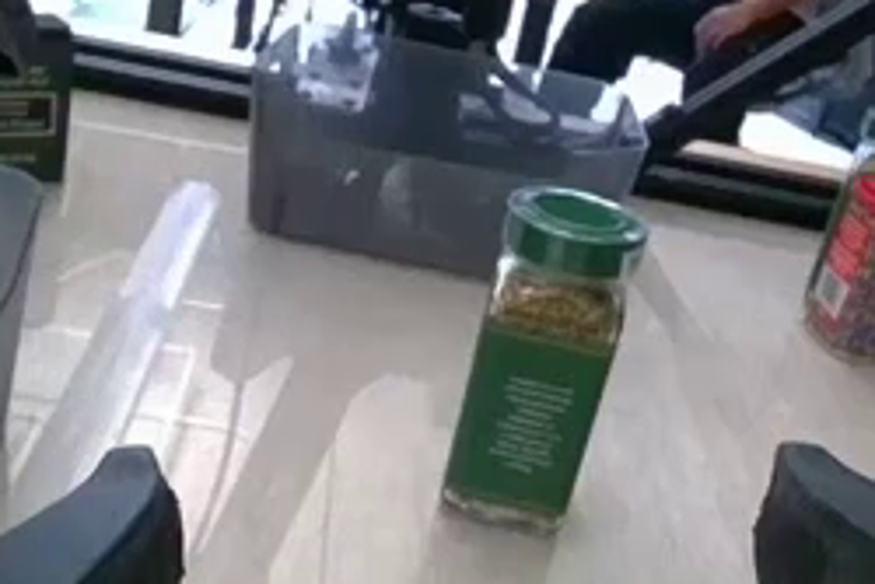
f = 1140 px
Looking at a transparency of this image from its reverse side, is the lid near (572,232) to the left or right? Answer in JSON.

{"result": "left"}

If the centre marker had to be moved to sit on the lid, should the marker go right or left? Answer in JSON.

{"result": "right"}

